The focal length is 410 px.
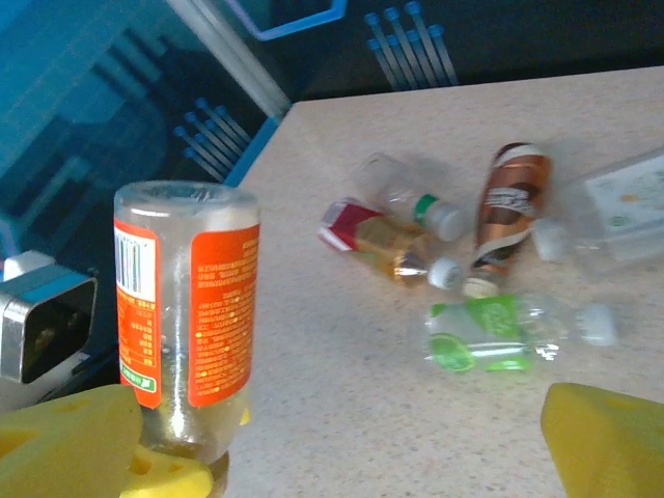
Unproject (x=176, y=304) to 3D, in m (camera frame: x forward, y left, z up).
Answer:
(0.155, 0.060, -0.020)

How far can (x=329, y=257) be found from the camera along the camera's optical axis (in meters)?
0.56

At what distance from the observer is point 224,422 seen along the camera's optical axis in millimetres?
181

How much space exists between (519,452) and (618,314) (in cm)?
14.2

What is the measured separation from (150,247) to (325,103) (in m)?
0.71

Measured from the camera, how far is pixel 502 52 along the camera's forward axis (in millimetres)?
537

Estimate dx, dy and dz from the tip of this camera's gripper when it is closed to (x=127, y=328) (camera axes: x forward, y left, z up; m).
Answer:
(0.068, 0.084, 0.005)

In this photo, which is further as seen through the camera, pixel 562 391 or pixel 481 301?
pixel 481 301

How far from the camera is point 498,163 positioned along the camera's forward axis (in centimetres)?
41.3

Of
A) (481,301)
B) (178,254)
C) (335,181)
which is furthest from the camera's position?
(335,181)

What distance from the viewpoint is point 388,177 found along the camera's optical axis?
1.628 ft

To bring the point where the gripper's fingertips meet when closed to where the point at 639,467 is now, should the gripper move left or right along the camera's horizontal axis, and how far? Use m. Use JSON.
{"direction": "right", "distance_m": 0.049}

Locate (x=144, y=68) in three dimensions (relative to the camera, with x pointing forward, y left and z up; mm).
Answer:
(719, 337, 329)

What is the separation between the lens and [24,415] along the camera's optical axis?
0.242 feet

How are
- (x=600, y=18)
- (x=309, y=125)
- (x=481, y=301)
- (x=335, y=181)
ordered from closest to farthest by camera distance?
(x=481, y=301) < (x=600, y=18) < (x=335, y=181) < (x=309, y=125)

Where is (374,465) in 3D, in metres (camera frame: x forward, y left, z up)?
(0.382, -0.038, -0.201)

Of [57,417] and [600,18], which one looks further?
[600,18]

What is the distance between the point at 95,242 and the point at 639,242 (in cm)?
77.2

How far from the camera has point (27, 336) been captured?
16.4 cm

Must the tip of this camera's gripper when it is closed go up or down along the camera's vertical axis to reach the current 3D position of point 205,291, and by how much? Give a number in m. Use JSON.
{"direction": "up", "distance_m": 0.020}

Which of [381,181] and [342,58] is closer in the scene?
[381,181]

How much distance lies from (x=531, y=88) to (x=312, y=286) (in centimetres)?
38.7

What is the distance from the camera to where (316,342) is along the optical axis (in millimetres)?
495

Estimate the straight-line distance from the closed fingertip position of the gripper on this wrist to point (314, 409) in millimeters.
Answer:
381

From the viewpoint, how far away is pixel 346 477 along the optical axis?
1.275 feet

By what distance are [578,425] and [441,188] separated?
0.46m

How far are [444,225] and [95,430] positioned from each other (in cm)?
39.5
